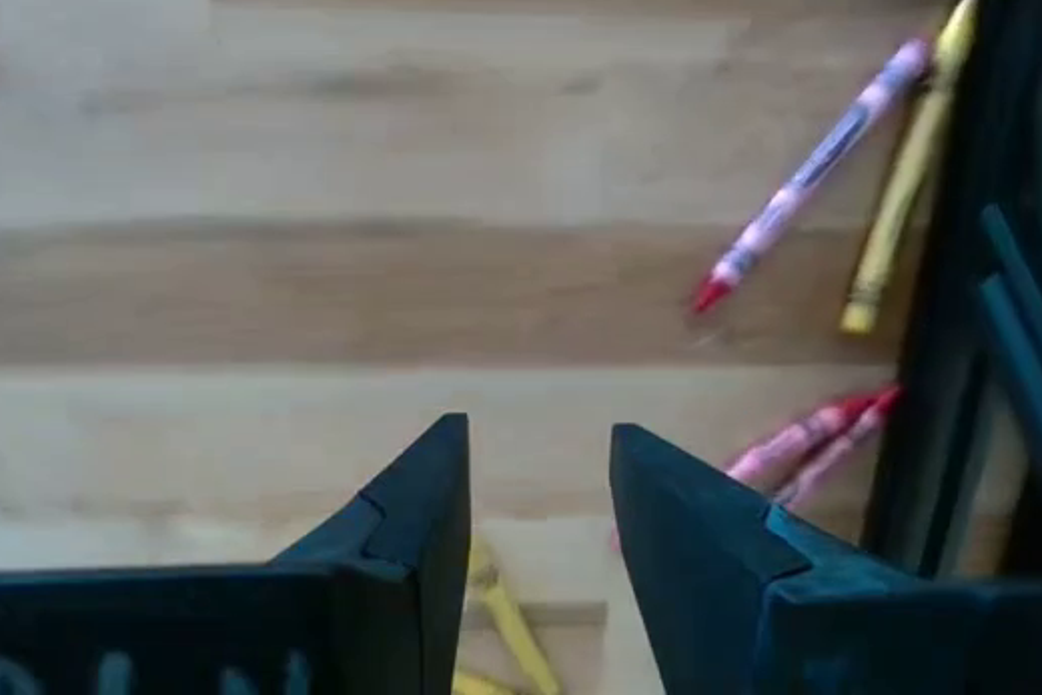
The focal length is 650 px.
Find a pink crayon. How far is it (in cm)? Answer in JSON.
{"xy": [908, 65], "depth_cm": 17.5}
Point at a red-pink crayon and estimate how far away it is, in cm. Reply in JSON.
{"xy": [828, 461], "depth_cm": 21.1}
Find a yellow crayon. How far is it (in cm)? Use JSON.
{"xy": [956, 33], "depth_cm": 17.2}
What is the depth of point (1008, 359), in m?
0.167
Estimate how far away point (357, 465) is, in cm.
20.4
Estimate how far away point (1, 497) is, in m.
0.200
